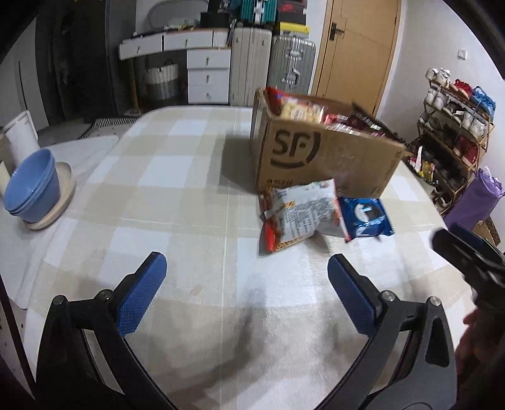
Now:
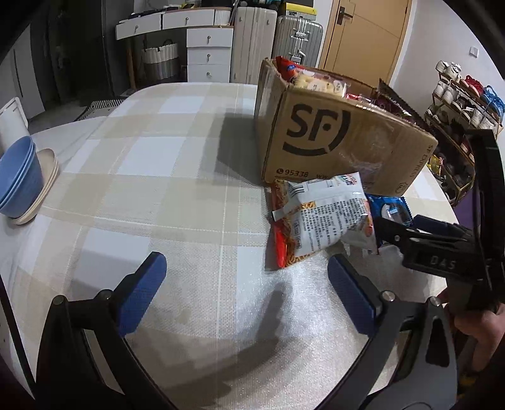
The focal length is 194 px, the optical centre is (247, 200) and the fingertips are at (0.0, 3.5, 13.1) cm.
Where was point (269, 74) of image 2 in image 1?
[260, 103]
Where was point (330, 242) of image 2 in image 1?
[307, 230]
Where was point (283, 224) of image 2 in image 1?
[272, 220]
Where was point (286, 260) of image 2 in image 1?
[274, 246]
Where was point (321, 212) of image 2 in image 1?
[299, 209]
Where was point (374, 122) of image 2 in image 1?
[341, 139]
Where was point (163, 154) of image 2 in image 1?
[176, 169]
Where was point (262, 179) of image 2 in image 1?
[256, 188]
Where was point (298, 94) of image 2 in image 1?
[278, 122]
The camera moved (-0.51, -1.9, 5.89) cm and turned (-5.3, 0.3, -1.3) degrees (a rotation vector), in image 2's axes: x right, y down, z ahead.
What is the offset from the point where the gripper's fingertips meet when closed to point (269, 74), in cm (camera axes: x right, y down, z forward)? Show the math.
Same point in image 1: (260, 103)
Lens distortion: too large to triangulate
Depth ≈ 19.4 cm
Right of the camera ≈ 2.6 cm
Down from the camera ≈ -14.9 cm
Offset = (right, down, depth) - fingertips = (2.6, -14.9, 19.4) - (0.0, 3.5, 13.1) = (2.6, -18.4, 6.3) cm
Would closing now pinch that exact spot? no
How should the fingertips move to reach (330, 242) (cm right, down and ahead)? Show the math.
Same point in image 1: (307, 230)
Lens distortion: small
Without the rotation = (307, 230) rotated by (5.3, -0.3, 1.3) degrees = (305, 213)
Disparity in y = 213 - 242 = -29 px
Pixels from centre = 213 - 200 = 13 px
Depth = (focal length * move down - pixels from centre * move ahead) / disparity = (194 * (-1.9) - 13 * 5.89) / (-29) = (-368.6 - 76.57) / (-29) = -445.17 / (-29) = 15.4 cm
Right of the camera ≈ 7.1 cm
Down from the camera ≈ 3.6 cm
Offset = (right, down, depth) - fingertips = (7.1, 3.6, 15.4) - (0.0, 3.5, 13.1) = (7.1, 0.1, 2.3) cm
Would closing now pinch that exact spot? no
